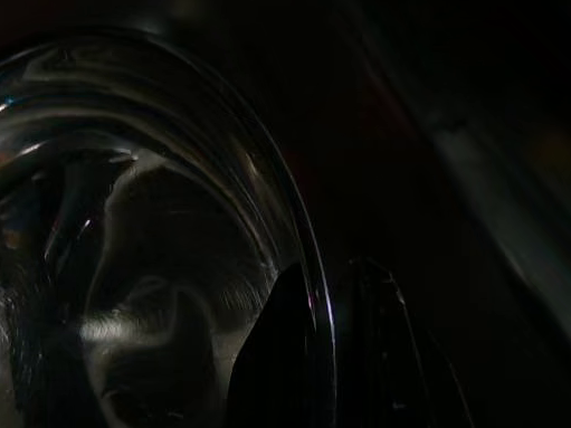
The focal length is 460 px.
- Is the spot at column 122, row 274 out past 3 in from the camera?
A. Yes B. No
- A
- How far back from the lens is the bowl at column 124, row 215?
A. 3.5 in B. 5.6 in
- B
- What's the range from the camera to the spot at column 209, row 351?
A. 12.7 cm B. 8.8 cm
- A
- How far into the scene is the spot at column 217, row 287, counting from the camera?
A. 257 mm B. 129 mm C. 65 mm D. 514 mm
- B
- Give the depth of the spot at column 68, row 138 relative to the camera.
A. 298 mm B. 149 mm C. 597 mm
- B
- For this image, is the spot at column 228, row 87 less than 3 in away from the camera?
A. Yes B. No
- B
